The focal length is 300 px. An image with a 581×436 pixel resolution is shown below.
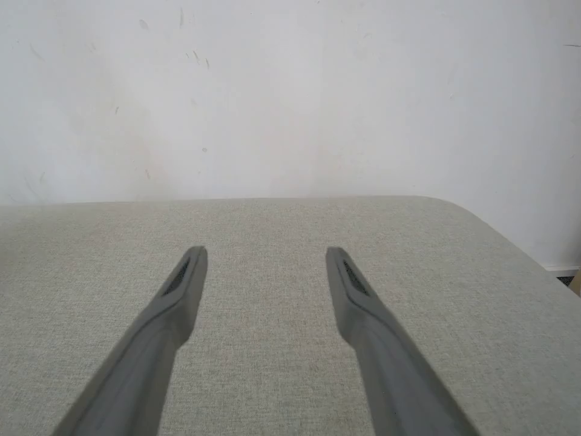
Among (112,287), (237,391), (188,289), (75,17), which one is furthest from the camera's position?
(75,17)

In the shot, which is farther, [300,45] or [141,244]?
[300,45]

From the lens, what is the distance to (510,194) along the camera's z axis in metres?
0.665

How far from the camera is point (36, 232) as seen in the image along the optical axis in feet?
1.148

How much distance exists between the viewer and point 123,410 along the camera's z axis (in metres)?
0.053

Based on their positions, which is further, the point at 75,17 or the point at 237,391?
the point at 75,17

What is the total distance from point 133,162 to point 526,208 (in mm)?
847

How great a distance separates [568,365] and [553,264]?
2.338 feet

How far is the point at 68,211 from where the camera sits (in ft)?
1.354

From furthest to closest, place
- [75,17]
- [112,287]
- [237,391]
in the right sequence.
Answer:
[75,17]
[112,287]
[237,391]

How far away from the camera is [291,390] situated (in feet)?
0.652

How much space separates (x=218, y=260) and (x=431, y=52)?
495mm

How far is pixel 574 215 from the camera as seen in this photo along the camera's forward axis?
2.315 feet

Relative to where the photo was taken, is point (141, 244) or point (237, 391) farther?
point (141, 244)

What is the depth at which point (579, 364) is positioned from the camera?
232mm

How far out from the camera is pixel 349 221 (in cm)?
39.8

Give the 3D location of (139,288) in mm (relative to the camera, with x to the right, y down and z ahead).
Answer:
(-139, 65, 265)

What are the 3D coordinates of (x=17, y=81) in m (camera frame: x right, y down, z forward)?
(-0.488, -0.245, 0.481)

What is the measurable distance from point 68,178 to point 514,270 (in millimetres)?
755

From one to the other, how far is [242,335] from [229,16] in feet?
1.567

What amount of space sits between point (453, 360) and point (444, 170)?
48.6 centimetres

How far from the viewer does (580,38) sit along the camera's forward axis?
517 millimetres

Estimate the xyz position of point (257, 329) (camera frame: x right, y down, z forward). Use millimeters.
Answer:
(-26, 88, 235)
